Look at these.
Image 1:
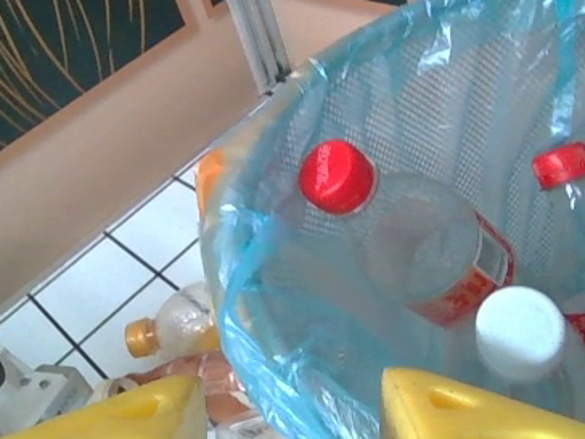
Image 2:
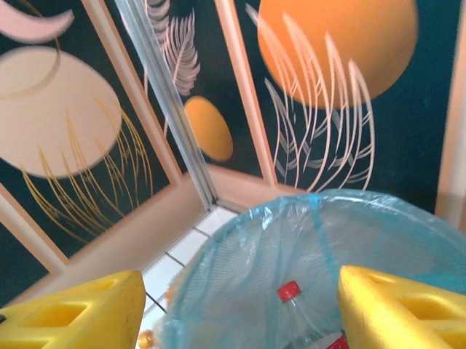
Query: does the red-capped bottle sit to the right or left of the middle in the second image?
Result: Right.
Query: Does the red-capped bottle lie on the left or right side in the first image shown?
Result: Right.
